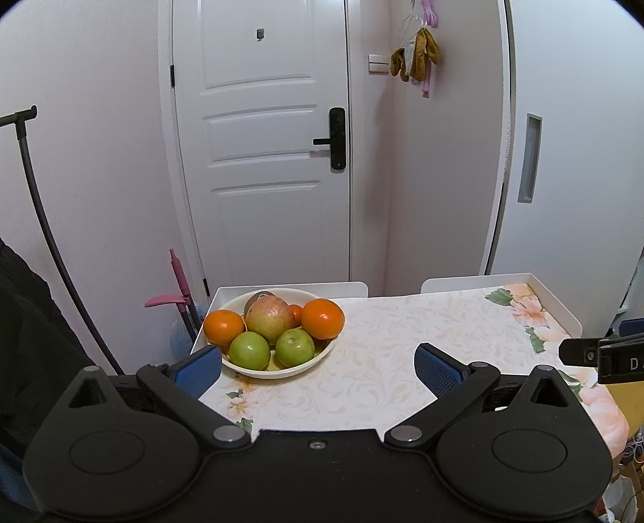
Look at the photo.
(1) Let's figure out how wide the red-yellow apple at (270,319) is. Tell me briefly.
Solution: 6.3 centimeters wide.
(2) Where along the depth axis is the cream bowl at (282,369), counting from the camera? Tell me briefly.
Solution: Close to 40.8 centimeters.
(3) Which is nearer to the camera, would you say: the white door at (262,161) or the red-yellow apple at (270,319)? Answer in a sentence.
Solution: The red-yellow apple is in front.
